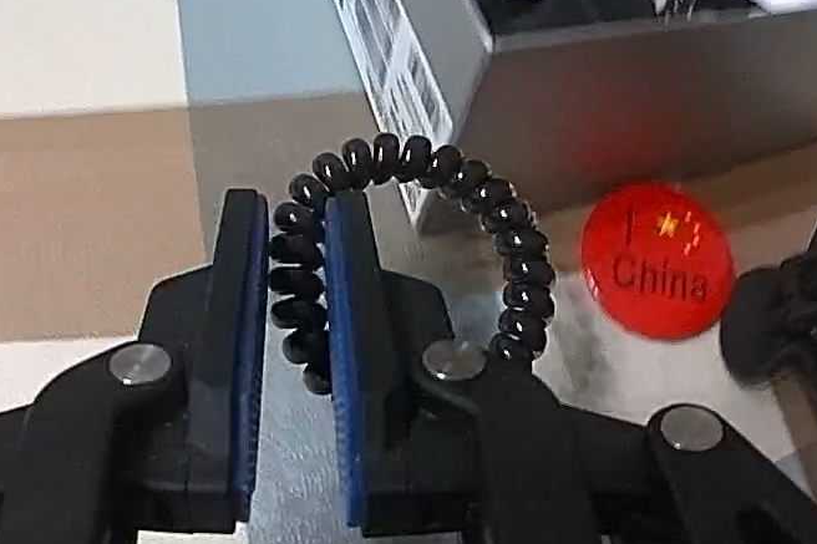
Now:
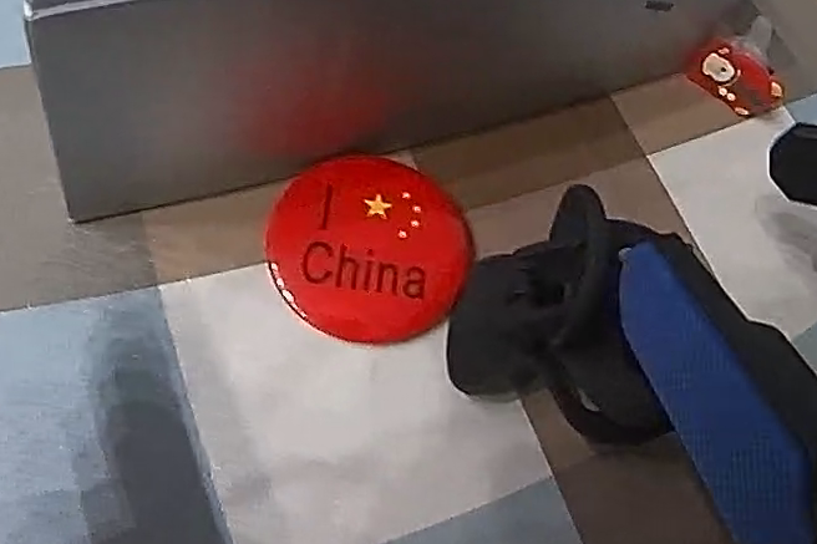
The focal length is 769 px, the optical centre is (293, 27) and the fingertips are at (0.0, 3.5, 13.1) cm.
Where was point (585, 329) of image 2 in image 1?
out of view
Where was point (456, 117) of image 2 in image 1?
[713, 155]
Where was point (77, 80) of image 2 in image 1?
[487, 107]
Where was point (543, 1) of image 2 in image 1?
[793, 60]
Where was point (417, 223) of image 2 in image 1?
[697, 240]
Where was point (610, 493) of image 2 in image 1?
out of view
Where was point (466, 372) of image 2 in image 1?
[736, 364]
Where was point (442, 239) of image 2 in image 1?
[715, 254]
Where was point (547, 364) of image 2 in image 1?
[811, 351]
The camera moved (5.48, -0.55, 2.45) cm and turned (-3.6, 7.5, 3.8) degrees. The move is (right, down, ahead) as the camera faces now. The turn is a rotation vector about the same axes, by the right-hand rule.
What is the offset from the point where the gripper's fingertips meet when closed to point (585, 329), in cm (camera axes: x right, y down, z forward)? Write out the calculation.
Same point in image 1: out of view, so can't triangulate
Depth by eye ~ 12.1 cm
Right of the camera ~ 5.1 cm
Down from the camera ~ 5.3 cm
Offset = (right, down, depth) - fingertips = (5.1, 5.3, 12.1) - (0.0, 3.5, 13.1) = (5.1, 1.8, -1.0) cm
Would the fingertips close on that exact spot? no
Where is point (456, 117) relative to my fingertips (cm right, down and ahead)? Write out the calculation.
Same point in image 1: (713, 155)
Lens distortion: too large to triangulate
Depth by eye ~ 17.8 cm
Right of the camera = (x - centre x) * depth / focal length = (456 - 293) * 17.8 / 769 = 3.8 cm
Down from the camera = (y - centre y) * depth / focal length = (117 - 27) * 17.8 / 769 = 2.1 cm
Offset = (right, down, depth) - fingertips = (3.8, 2.1, 17.8) - (0.0, 3.5, 13.1) = (3.8, -1.4, 4.7) cm
Would the fingertips close on that exact spot? no
